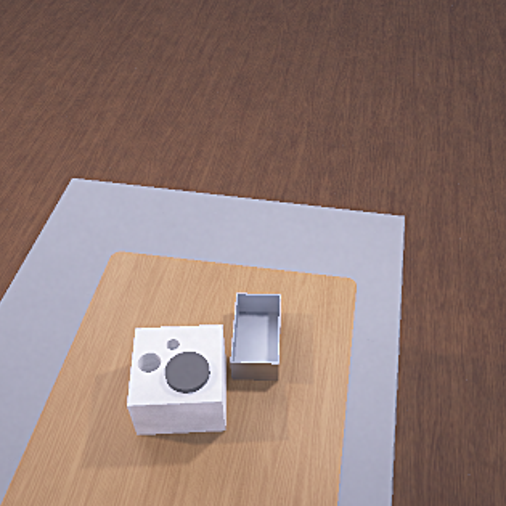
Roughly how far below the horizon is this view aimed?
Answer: about 46°
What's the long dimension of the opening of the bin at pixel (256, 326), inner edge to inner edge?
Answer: about 11.3 cm
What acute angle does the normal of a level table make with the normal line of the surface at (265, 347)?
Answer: about 0°
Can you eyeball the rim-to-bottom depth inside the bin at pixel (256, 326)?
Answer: about 4.0 cm
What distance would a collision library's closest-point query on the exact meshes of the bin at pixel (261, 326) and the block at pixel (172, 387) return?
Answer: about 0.8 cm
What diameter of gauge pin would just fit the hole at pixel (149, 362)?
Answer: about 2.9 cm
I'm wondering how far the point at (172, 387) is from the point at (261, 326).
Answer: about 19.3 cm
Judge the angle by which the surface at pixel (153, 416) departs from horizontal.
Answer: about 90°
